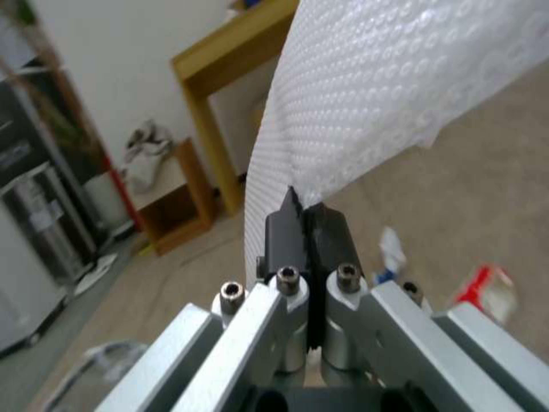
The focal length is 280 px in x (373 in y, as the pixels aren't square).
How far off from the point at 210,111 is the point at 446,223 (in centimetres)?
143.2

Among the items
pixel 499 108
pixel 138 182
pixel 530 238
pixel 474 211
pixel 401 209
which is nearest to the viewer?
pixel 530 238

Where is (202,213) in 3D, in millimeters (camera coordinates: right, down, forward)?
(-465, 34, 1742)

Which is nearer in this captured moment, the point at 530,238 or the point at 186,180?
the point at 530,238

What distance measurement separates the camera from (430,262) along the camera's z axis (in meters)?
0.86

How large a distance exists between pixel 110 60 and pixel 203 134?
0.98m

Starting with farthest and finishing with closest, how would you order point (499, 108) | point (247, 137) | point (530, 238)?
point (247, 137), point (499, 108), point (530, 238)

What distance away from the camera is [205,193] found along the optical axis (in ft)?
6.00

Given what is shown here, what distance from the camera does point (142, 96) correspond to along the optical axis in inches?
82.67

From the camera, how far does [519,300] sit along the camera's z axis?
25.91 inches

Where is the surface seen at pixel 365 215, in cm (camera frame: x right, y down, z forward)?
(37.9, 2.8, 119.0)

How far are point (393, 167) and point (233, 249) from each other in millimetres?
873

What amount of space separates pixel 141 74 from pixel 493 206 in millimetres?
2178

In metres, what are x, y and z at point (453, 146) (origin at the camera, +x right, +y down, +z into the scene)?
(0.821, -0.210, 1.294)

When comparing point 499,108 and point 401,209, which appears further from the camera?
point 499,108

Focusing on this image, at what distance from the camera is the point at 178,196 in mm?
1935

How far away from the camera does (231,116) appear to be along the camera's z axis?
211.5 centimetres

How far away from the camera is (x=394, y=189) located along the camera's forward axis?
1242 mm

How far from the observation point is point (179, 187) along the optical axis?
1.91m

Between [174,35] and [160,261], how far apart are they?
1.19 metres

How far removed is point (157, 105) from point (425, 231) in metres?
1.94

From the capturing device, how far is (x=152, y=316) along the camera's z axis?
1.36 metres

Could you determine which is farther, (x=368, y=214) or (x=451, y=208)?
(x=368, y=214)
